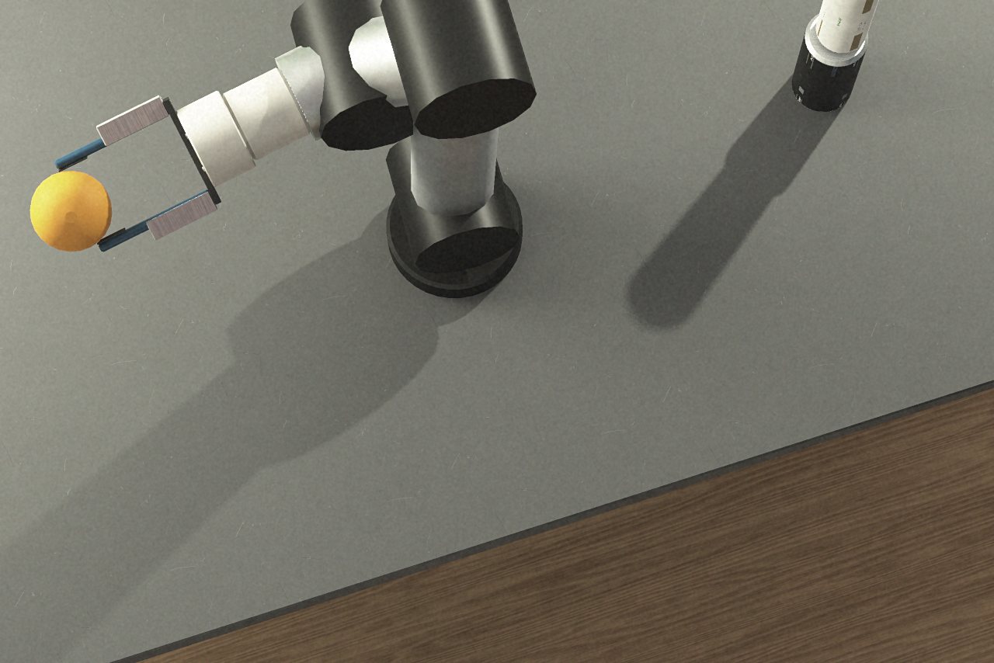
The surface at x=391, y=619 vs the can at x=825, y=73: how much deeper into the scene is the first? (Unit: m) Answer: 0.83 metres.
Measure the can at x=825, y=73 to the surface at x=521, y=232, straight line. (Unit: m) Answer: 0.36 metres.
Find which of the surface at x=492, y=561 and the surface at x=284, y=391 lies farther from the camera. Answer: The surface at x=492, y=561.
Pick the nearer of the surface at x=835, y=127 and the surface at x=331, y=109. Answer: The surface at x=331, y=109.
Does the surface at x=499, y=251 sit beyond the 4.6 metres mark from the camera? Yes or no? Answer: No.
